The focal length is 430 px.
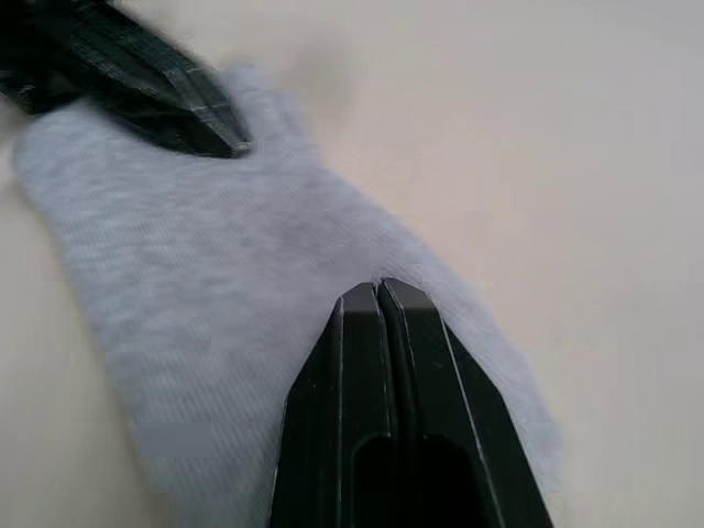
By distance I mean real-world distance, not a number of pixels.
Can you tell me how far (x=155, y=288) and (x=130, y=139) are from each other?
0.179 ft

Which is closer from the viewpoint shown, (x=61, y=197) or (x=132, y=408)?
(x=132, y=408)

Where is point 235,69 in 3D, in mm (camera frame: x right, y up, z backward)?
(-40, 65, -145)

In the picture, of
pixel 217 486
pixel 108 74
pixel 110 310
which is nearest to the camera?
pixel 217 486

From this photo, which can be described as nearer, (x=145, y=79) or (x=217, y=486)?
(x=217, y=486)

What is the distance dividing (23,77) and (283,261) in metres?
0.110

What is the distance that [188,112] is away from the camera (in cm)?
12.8

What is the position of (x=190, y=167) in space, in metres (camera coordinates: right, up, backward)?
(-0.046, 0.026, -0.122)

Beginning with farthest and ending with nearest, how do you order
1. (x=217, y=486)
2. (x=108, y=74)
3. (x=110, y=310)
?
(x=108, y=74) → (x=110, y=310) → (x=217, y=486)

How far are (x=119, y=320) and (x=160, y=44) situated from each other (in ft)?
0.304

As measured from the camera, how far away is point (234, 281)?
102 millimetres

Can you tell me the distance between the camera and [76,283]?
0.330 ft

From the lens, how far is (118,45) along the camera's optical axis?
5.19 inches

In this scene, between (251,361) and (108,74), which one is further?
(108,74)

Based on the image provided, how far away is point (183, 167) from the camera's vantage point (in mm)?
122

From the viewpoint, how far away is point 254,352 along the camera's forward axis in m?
0.089

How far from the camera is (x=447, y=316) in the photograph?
3.68 inches

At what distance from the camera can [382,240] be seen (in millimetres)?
107

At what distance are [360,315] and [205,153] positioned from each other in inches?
3.17

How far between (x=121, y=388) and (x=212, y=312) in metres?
0.023

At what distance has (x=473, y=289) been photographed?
0.103 metres

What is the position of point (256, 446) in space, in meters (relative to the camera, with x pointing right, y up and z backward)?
(-0.017, -0.032, -0.074)

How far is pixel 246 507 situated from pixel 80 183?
96mm
